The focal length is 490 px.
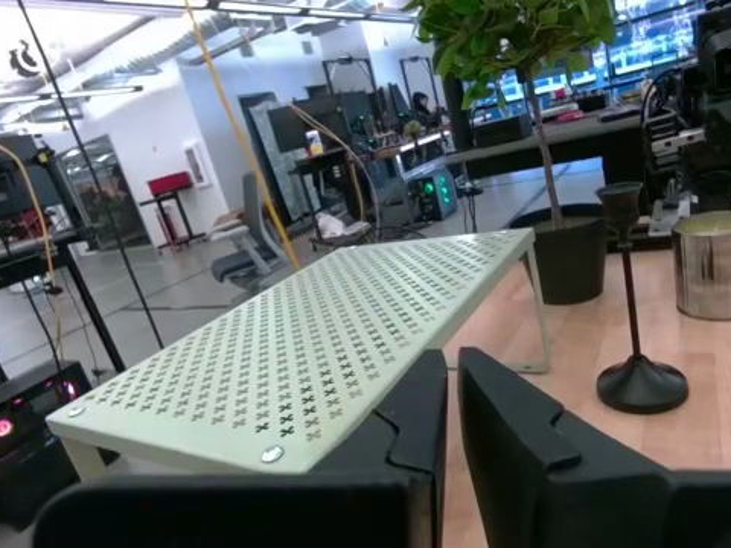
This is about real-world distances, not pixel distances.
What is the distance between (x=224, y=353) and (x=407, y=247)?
210mm

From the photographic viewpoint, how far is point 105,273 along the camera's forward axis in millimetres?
5575

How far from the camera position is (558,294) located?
0.575 meters

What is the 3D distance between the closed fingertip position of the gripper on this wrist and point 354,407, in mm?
121

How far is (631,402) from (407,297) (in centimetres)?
19.4

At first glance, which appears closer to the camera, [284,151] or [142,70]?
[284,151]

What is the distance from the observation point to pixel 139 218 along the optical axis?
5.820 metres

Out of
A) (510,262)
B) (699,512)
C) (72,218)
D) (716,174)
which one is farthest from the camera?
(72,218)

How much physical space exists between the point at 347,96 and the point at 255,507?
5.177m

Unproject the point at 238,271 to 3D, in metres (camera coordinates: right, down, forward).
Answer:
(-0.867, -0.015, 3.465)

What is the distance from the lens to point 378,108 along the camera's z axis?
5115 mm

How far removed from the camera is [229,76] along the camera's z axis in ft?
17.180

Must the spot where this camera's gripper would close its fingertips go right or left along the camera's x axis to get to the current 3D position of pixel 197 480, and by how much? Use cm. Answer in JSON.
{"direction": "left", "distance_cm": 3.0}

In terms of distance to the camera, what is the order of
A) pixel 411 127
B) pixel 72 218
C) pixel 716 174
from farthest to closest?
pixel 411 127, pixel 72 218, pixel 716 174

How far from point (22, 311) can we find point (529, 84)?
14.070 ft

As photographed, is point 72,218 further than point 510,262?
Yes

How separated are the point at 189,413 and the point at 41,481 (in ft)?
7.410

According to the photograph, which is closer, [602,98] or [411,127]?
[602,98]

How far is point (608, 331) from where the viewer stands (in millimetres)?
490

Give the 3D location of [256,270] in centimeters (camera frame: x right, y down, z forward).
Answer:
(-74.7, -2.6, 348.3)

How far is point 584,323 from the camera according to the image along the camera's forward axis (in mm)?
519

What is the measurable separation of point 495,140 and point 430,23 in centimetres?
63.4

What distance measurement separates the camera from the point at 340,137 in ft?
15.173

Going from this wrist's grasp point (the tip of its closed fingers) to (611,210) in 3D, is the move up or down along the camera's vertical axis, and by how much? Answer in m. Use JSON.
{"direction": "up", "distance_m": 0.064}

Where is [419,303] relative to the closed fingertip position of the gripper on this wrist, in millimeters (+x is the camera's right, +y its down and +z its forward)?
(18, -1, 214)

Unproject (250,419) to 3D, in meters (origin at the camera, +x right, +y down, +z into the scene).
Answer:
(-0.054, 0.069, 0.236)

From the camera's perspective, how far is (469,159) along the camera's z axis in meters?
1.140
